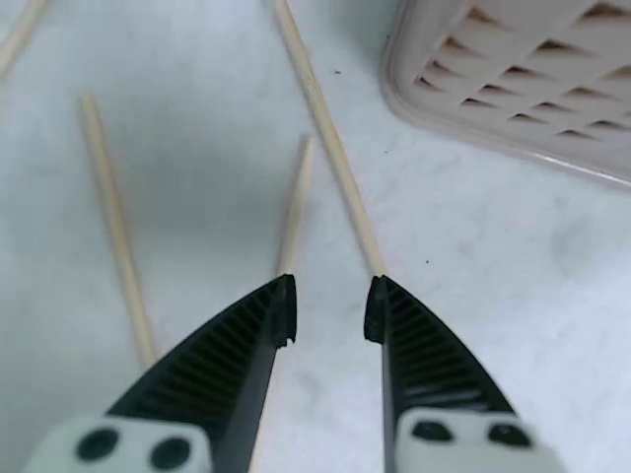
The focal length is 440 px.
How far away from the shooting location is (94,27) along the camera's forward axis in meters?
0.176

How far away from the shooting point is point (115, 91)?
17.5 centimetres

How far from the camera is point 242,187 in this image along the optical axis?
17.6 cm

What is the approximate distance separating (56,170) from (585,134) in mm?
192

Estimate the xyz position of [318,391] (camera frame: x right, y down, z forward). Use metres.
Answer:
(-0.002, 0.061, 0.176)

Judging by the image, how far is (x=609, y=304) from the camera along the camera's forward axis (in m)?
0.177

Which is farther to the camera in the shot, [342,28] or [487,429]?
[342,28]

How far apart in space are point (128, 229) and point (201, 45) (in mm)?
78

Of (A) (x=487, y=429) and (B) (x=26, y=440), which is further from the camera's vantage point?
(B) (x=26, y=440)

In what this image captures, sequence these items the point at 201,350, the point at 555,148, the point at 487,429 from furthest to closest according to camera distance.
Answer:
the point at 555,148
the point at 201,350
the point at 487,429

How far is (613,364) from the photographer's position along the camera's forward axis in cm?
17.7

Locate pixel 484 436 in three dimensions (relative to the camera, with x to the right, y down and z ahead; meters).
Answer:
(0.027, 0.033, 0.075)

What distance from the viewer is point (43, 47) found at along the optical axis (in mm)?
175

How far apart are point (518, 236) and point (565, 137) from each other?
42mm

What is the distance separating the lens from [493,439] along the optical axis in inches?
2.93

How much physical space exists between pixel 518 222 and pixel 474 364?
0.098m

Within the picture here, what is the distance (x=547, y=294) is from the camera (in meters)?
0.177

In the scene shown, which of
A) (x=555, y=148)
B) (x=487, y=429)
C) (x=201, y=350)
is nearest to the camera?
(x=487, y=429)

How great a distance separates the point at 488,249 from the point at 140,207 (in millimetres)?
138

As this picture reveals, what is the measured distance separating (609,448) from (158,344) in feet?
0.605

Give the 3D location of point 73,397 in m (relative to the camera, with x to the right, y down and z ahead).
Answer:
(-0.098, 0.063, 0.175)

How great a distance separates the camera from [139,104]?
0.176 m
